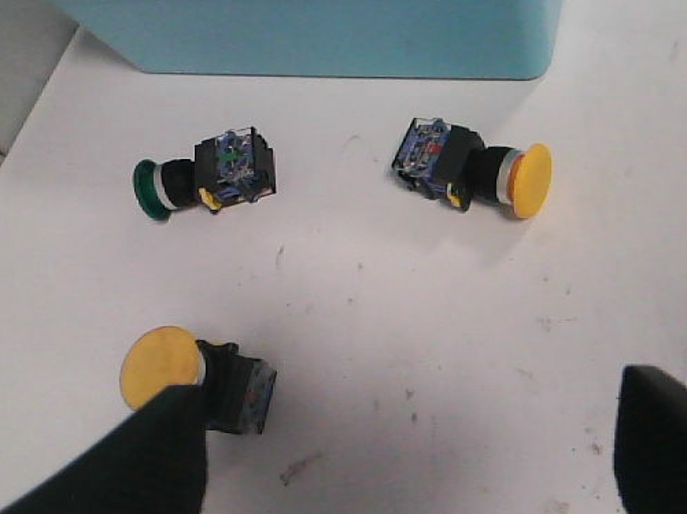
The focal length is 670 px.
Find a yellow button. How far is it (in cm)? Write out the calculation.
Pixel: (162, 358)
Endpoints: (120, 380), (197, 346)
Span in the image = sqrt((197 - 120)^2 + (380 - 346)^2) = 84 px
Physical span ≈ 3.7 cm
Depth = focal length * physical span / span in the image = 670 * 3.7 / 84 = 29.5 cm
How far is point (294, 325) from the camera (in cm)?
37.1
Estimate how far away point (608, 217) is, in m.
0.344
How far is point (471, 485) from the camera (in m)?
0.314
